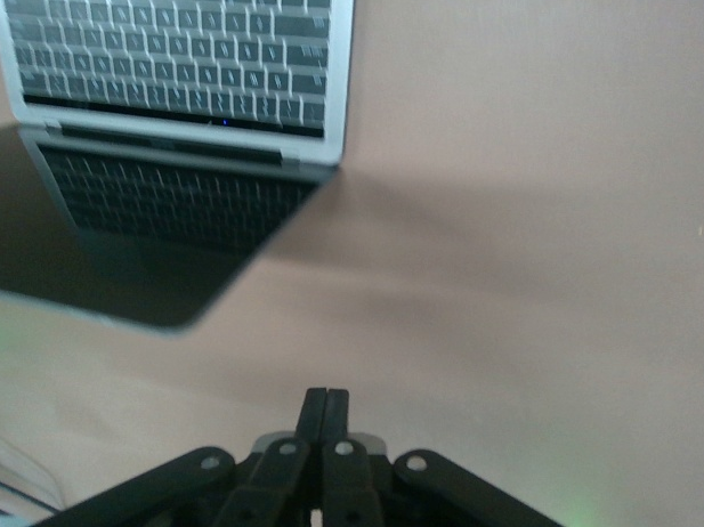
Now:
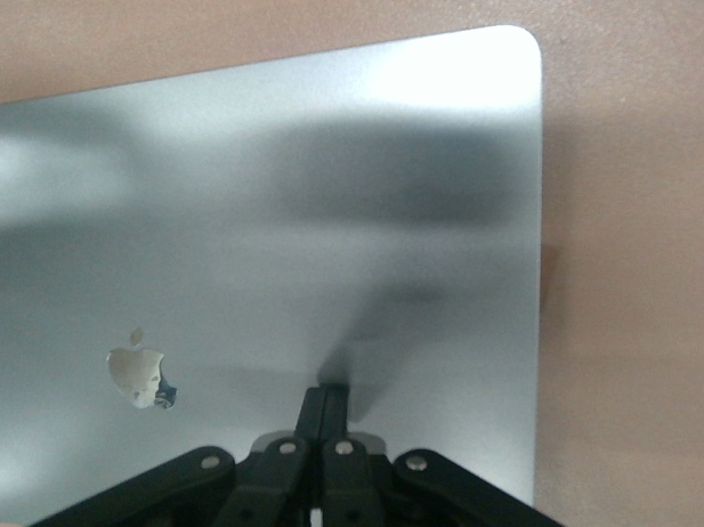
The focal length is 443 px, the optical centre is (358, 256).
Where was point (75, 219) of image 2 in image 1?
out of view
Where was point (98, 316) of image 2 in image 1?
out of view
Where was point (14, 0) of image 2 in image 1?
out of view
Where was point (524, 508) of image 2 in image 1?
on the gripper
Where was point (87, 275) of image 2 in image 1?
out of view
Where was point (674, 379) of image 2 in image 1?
[416, 15]
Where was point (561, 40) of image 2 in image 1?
out of view
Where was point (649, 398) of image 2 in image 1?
[405, 27]
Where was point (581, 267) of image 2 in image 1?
out of view
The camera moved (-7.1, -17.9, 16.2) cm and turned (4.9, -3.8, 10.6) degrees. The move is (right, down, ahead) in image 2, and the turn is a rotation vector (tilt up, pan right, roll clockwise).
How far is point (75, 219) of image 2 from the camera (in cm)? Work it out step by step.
Same point in image 1: out of view, so can't triangulate
Depth ≈ 16.2 cm
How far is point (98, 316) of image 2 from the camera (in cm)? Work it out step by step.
Same point in image 1: out of view, so can't triangulate
Depth ≈ 17.6 cm
